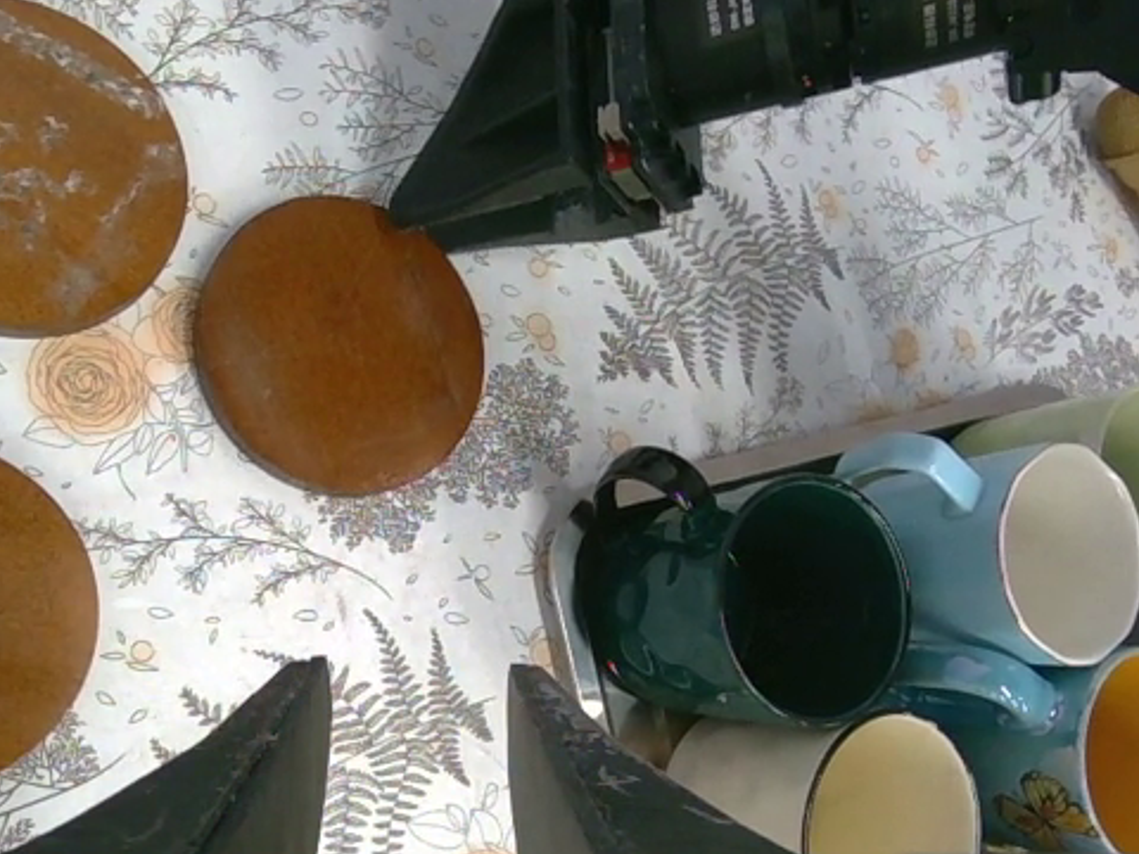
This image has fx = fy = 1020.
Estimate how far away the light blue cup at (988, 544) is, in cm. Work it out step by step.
Real span ≈ 7.0 cm
Edge pixels: (982, 644), (994, 453)
Span in the image = sqrt((994 - 982)^2 + (644 - 453)^2) = 191 px
Depth = focal length * real span / span in the image = 1020 * 7.0 / 191 = 37.4 cm
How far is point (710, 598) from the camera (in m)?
0.343
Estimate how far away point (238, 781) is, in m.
0.096
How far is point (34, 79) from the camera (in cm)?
32.9
